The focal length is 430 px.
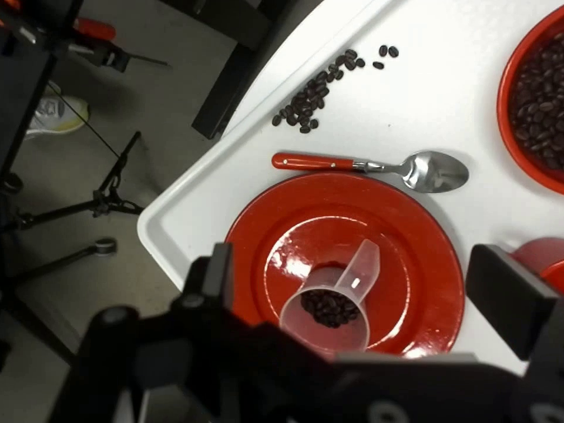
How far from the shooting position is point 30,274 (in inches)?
57.13

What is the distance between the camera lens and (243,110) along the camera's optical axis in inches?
18.66

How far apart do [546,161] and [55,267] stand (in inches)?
58.62

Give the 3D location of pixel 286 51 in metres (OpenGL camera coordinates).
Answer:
(0.005, 0.168, -0.452)

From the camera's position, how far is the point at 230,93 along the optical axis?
1228mm

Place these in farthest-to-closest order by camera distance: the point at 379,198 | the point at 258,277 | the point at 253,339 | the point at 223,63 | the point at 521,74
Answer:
the point at 223,63, the point at 258,277, the point at 379,198, the point at 521,74, the point at 253,339

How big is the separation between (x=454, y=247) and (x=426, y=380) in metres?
0.387

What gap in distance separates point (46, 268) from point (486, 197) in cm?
144.7

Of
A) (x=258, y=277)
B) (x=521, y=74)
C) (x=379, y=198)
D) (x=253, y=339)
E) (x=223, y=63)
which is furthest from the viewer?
(x=223, y=63)

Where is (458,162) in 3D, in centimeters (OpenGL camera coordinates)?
(17.0, 4.7, -42.2)

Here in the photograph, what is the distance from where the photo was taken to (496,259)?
143 mm

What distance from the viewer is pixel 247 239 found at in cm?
48.1

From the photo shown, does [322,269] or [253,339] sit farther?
[322,269]

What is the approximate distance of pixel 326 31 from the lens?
1.431 ft

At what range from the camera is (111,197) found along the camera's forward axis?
1.213 meters

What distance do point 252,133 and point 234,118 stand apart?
0.090 feet

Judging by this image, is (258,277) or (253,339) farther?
(258,277)

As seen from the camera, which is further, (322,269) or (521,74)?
(322,269)

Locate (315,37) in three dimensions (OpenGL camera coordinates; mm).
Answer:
(34, 177, -440)

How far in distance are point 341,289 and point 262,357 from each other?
310 millimetres

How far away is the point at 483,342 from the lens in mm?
460

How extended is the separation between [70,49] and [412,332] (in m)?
0.450

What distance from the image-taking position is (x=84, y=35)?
425mm
